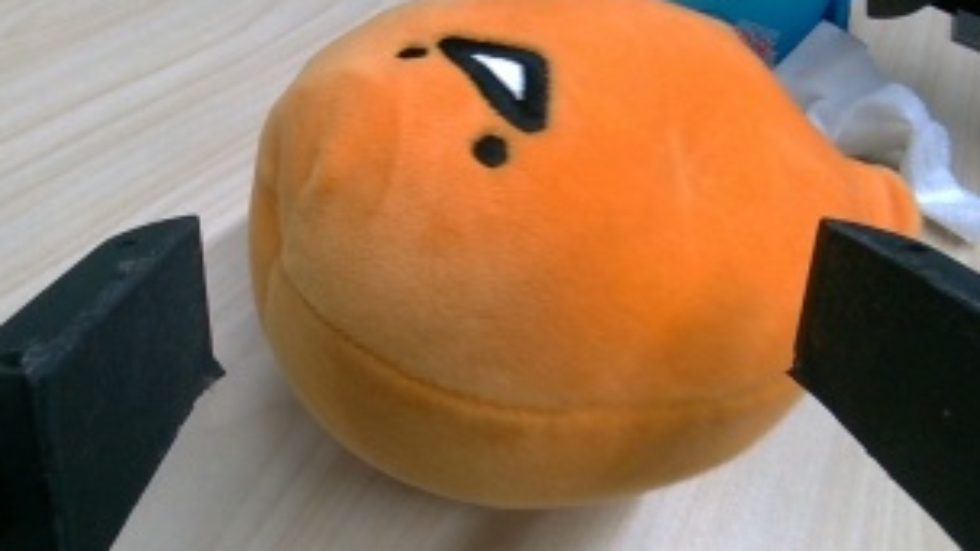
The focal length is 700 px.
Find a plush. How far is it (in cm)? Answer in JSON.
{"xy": [549, 185], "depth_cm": 11.1}
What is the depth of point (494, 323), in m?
0.108
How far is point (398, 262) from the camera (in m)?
0.109
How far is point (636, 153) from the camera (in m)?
0.118
